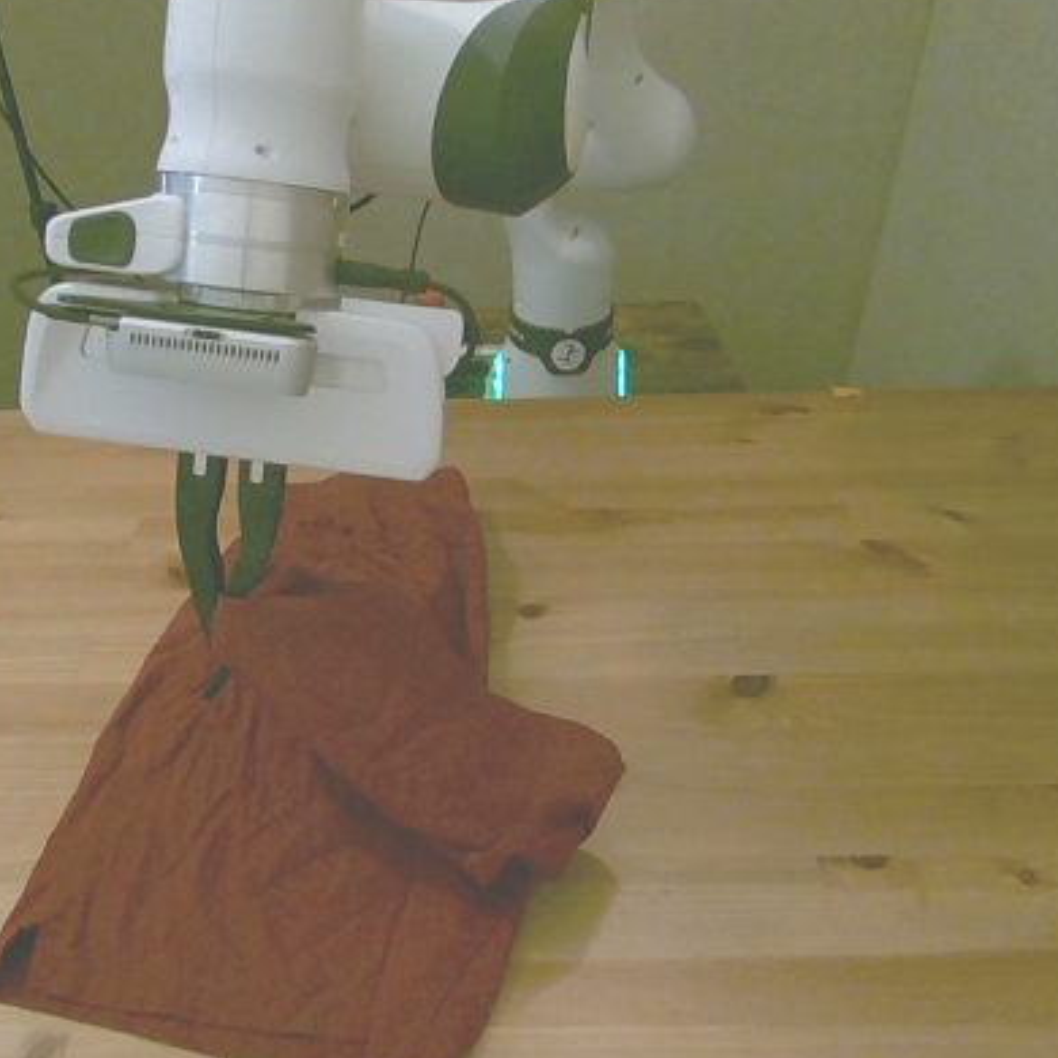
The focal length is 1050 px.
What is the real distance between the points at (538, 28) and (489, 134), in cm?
5.2
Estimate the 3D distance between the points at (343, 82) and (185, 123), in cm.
6.9
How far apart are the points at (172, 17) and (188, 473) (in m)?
0.20
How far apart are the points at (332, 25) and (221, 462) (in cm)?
20.0
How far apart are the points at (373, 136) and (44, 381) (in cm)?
19.3
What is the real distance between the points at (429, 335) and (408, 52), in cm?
13.3
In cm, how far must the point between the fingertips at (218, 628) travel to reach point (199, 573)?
3.5
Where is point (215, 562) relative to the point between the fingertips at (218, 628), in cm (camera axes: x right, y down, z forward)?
0.2, -3.5, -1.8
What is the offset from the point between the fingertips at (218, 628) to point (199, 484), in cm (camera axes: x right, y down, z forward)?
-0.4, -7.3, -3.0
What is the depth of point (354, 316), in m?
0.47
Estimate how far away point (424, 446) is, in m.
0.48
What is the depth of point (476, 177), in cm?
49.3
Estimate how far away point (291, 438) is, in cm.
48.8
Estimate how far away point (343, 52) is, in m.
0.44
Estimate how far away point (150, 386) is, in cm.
48.7
